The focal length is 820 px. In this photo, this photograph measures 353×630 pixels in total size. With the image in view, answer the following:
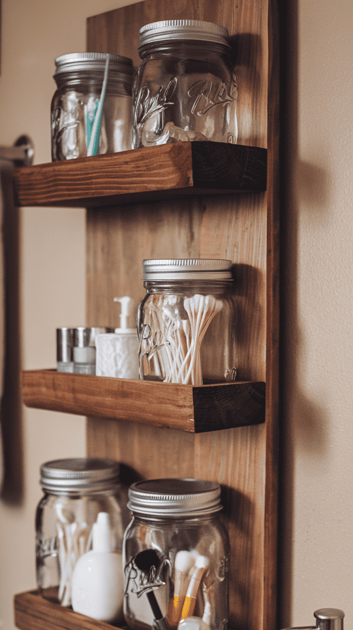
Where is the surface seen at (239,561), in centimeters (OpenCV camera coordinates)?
(7, 27, 89)

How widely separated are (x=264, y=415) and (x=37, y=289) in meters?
0.53

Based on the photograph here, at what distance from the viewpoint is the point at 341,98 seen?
82 cm

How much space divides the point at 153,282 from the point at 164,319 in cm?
4

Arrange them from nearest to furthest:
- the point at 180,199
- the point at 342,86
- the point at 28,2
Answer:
the point at 342,86
the point at 180,199
the point at 28,2

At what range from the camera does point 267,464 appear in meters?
0.86

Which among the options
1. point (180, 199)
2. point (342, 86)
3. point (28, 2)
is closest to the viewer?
point (342, 86)

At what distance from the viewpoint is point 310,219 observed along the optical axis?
0.85m

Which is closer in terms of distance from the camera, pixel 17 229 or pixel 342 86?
pixel 342 86

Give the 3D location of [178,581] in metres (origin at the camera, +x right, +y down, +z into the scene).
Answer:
(0.00, 0.28, 0.85)

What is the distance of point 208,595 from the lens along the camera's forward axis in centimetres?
86

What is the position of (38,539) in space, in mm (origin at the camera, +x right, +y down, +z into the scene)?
(-181, 293, 1058)

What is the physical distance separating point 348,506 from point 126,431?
13.3 inches

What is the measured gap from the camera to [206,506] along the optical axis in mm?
862

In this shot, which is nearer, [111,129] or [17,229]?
[111,129]

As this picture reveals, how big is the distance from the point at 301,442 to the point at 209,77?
0.39 metres

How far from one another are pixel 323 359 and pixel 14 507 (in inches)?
26.6

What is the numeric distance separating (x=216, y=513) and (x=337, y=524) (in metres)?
0.13

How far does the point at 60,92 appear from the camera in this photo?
97cm

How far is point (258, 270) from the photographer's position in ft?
2.84

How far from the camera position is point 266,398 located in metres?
0.86

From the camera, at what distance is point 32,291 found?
1274 millimetres
